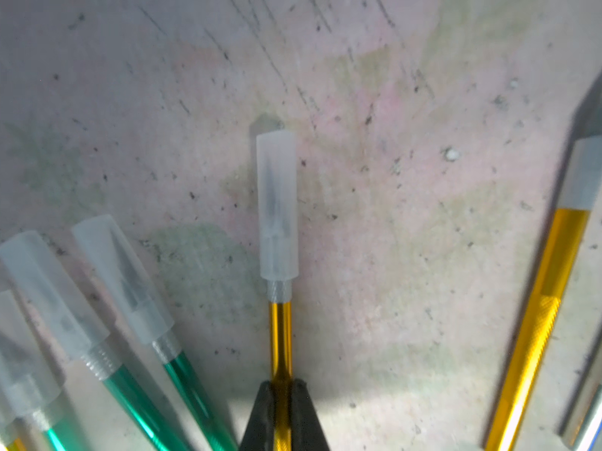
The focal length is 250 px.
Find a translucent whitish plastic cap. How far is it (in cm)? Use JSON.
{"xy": [40, 276], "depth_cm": 8.5}
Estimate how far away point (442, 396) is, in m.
0.095
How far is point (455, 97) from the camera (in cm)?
7.5
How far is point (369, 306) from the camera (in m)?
0.088
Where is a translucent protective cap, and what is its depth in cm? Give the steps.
Location: (276, 143)
Edge pixels: (258, 205), (296, 205)
Size in the image = 296 - 258 = 38 px
Physical size ~ 1.2 cm
Distance = focal length * physical size / size in the image = 250 * 1.2 / 38 = 7.9 cm
